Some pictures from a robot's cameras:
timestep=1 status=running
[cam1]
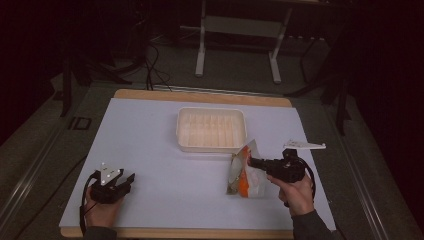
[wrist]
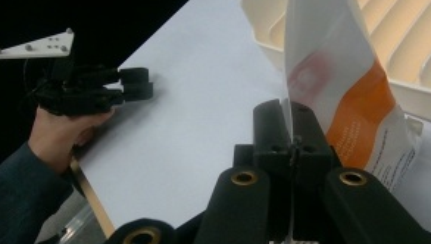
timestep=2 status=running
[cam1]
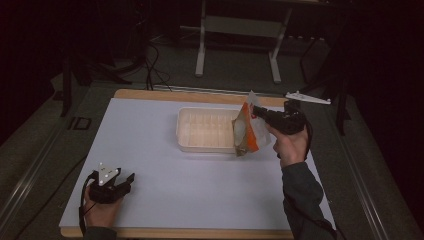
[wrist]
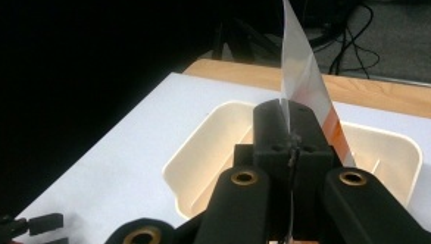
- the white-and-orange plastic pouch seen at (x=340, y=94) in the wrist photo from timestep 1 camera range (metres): 0.122
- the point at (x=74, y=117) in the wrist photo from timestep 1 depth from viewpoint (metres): 0.430
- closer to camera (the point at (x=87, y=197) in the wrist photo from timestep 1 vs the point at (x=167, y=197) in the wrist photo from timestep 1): point at (x=167, y=197) in the wrist photo from timestep 1
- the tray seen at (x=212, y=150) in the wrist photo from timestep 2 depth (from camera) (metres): 0.394
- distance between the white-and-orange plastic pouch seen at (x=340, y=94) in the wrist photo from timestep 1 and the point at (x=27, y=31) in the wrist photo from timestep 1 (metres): 0.846
